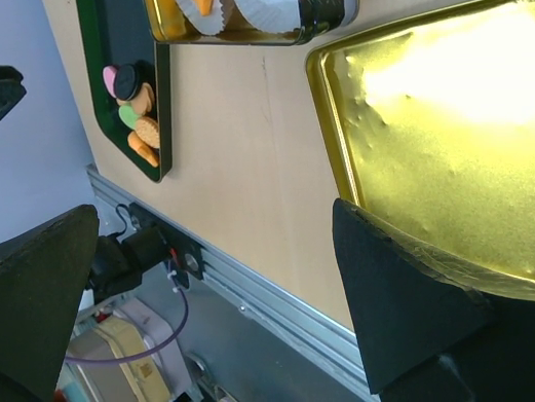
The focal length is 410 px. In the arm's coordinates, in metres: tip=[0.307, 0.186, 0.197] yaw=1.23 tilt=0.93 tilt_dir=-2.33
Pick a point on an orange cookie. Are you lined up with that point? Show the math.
Orange cookie: pixel (147, 129)
Where the gripper would land if lowered vertically: (438, 94)
Gap right in the image ~ -0.321 m
Gap up in the image ~ -0.136 m
Image right, in the arm's axes = (cos(yaw), sin(yaw)) = (cos(1.23), sin(1.23)) = (0.334, 0.942)
Image up, in the arm's axes = (-sin(yaw), cos(yaw)) = (-0.942, 0.334)
Move = gap right * image right + gap up * image up = -0.321 * (0.334, 0.942) + (-0.136) * (-0.942, 0.334) = (0.021, -0.348) m
Goal = tip + move = (0.307, 0.186) + (0.021, -0.348) = (0.328, -0.162) m
Length of the move = sqrt(0.021**2 + (-0.348)**2) = 0.349 m
Lined up (within 0.02 m)? 0.349 >= 0.02, so no
